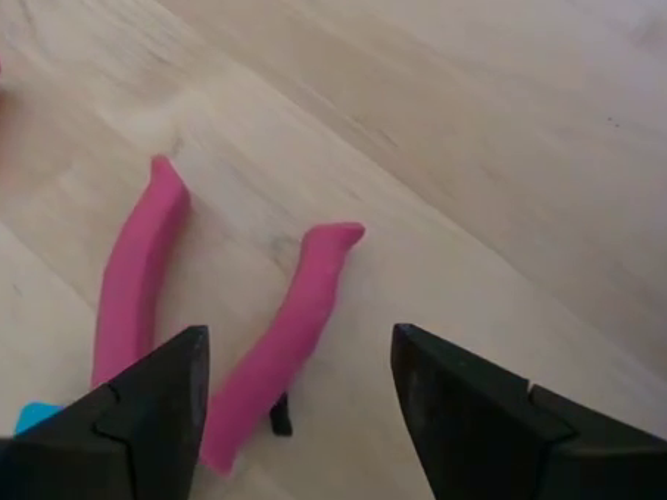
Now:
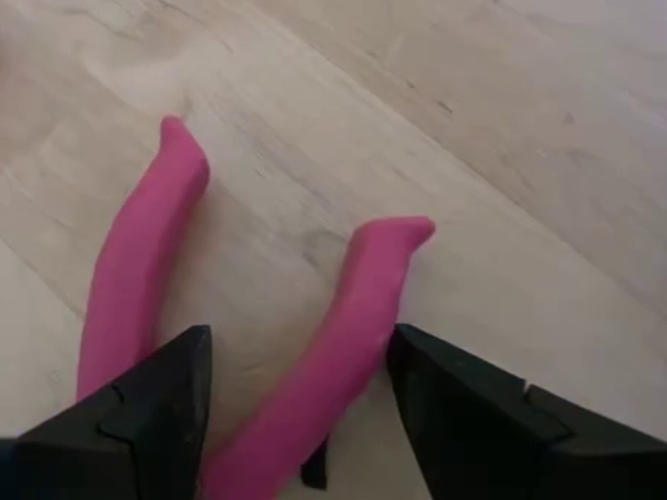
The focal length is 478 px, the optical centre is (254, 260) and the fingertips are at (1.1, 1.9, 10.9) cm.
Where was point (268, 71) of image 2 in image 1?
[243, 112]
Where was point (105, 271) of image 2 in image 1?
[110, 278]
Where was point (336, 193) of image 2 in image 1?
[295, 206]
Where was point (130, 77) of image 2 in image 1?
[132, 119]
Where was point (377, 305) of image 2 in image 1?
[318, 291]
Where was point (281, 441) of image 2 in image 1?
[248, 404]
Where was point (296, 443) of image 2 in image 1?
[260, 404]
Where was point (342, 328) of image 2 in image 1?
[295, 310]
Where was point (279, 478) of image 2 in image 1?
[248, 429]
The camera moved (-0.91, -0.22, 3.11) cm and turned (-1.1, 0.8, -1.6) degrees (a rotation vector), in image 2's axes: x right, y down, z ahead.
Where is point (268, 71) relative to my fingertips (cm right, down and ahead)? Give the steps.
Same point in image 1: (243, 112)
Lens distortion: small
Corrected for the turn = (243, 112) rotated by (1.1, -0.8, 1.6) degrees = (241, 101)
Parallax in y = 101 − 71 = 30 px
Pixels from centre = 101 − 260 = -159 px
Depth = (focal length × move down − pixels from centre × move ahead) / parallax = (478 × (-0.22) − (-159) × 3.11) / 30 = (-105.16 − (-494.49)) / 30 = 389.33 / 30 = 13.0 cm
Right of the camera = (x − centre x) × depth / focal length = (268 − 254) × 13.0 / 478 = 0.4 cm
Down from the camera = (y − centre y) × depth / focal length = (71 − 260) × 13.0 / 478 = -5.1 cm
From the fingertips = (right, down, depth) − fingertips = (0.4, -5.1, 13.0) − (1.1, 1.9, 10.9) = (-0.7, -7.0, 2.1) cm
Between the fingers? no
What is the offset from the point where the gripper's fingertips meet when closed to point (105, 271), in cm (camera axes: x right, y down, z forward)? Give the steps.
Same point in image 1: (110, 278)
Lens distortion: small
Corrected for the turn = (110, 278) rotated by (1.1, -0.8, 1.6) degrees = (102, 265)
Parallax in y = 265 − 271 = -6 px, too small to triangulate
Estimated depth ≈ 10.1 cm
Right of the camera = (x − centre x) × depth / focal length = (105 − 254) × 10.1 / 478 = -3.1 cm
Down from the camera = (y − centre y) × depth / focal length = (271 − 260) × 10.1 / 478 = 0.2 cm
From the fingertips = (right, down, depth) − fingertips = (-3.1, 0.2, 10.1) − (1.1, 1.9, 10.9) = (-4.2, -1.7, -0.8) cm
Between the fingers? maybe
